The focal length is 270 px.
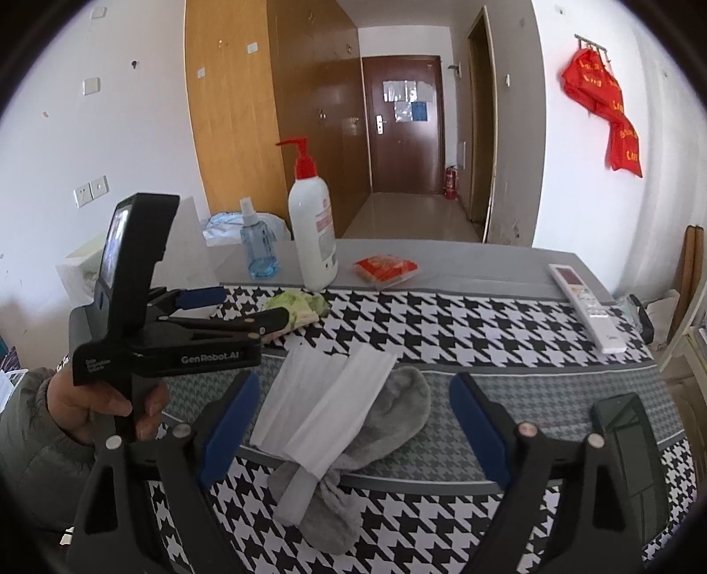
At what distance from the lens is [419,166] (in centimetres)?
327.0

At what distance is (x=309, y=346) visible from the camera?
27.1 centimetres

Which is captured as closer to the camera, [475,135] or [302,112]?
[302,112]

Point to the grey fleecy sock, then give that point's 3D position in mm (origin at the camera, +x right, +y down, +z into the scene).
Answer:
(389, 411), at (28, 88, 201)

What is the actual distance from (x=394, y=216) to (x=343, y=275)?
258.7 centimetres

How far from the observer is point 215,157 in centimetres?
126.2

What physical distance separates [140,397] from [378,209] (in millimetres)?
3117

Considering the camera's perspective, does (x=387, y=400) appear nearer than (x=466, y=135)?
Yes

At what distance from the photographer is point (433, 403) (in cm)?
20.7

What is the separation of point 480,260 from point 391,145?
11.308ft

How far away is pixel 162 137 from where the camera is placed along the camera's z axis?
0.974 meters

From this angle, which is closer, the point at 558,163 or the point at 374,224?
the point at 558,163

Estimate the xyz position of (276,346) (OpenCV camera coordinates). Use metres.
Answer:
(-0.084, 0.050, 0.282)

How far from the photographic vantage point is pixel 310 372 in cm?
24.4

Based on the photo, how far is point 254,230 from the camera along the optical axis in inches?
14.34

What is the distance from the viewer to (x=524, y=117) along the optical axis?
0.941m

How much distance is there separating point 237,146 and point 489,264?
56.04 inches

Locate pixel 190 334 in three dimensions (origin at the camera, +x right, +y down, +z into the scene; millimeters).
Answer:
(-95, 20, 137)

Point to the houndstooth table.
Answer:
(464, 318)
